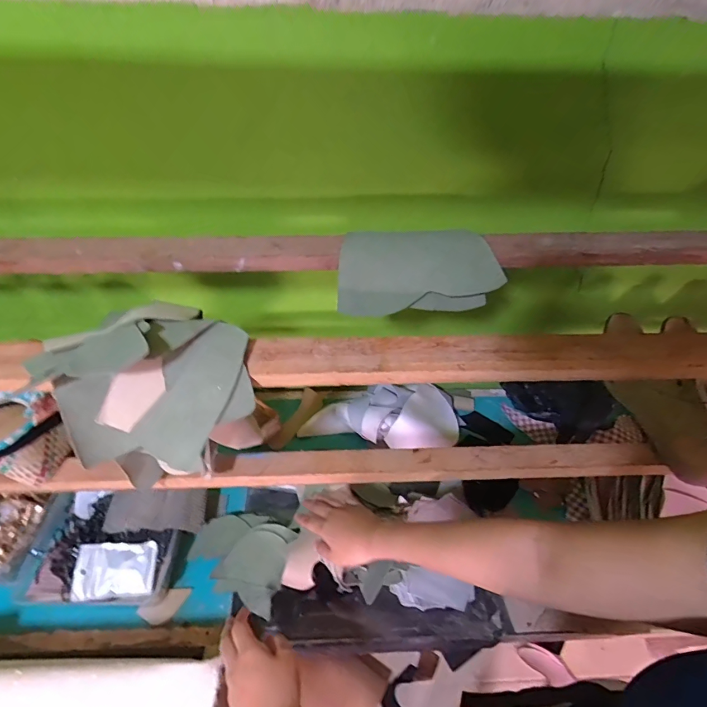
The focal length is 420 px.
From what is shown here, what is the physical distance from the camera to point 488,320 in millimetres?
833

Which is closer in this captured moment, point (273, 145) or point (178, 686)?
point (178, 686)

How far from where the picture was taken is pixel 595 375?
0.376m

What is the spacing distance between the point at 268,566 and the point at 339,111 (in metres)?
0.652

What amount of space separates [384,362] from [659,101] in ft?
1.699

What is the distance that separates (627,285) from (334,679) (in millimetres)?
1099

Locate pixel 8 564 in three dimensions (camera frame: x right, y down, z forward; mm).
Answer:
(-501, 307, 616)

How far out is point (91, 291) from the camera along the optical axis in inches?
27.10

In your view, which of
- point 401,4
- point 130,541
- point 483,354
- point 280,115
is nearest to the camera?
point 401,4

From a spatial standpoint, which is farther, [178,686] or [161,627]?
[161,627]

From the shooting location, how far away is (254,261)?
0.459 m

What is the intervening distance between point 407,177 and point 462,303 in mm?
271

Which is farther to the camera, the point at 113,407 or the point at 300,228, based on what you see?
the point at 300,228

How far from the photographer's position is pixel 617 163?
0.671 m

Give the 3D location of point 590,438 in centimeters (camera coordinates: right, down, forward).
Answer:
(45.3, 16.2, 81.3)

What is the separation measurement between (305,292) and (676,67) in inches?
21.56

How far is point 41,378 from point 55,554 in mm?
439

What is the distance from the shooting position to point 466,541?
429 mm

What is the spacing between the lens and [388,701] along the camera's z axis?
1043mm

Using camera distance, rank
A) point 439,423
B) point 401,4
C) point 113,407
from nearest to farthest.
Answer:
point 401,4
point 113,407
point 439,423

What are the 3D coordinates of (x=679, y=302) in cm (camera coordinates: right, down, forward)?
(61.7, -9.6, 80.4)

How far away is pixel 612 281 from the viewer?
2.390 ft

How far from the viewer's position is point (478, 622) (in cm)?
61.5
